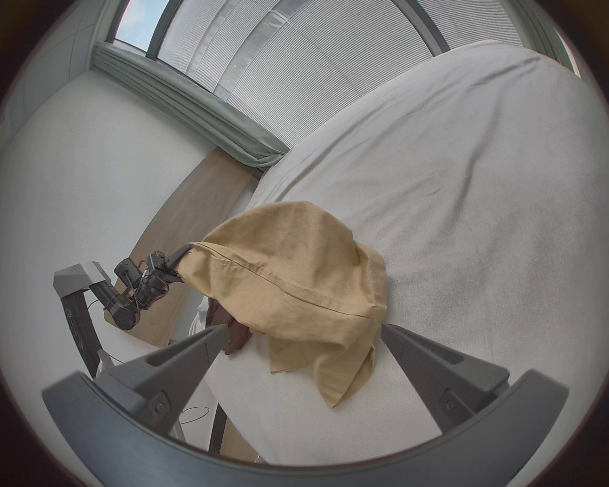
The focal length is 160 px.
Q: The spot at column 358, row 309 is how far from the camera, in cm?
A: Somewhere near 13.5 cm.
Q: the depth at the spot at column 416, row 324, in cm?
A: That's 14.3 cm.
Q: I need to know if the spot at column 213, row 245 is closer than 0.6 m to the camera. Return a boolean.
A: true
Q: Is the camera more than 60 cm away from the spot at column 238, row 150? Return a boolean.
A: true
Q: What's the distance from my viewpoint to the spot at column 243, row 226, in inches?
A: I'd estimate 11.2 in.
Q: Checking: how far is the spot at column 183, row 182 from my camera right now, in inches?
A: It's 36.0 in away.
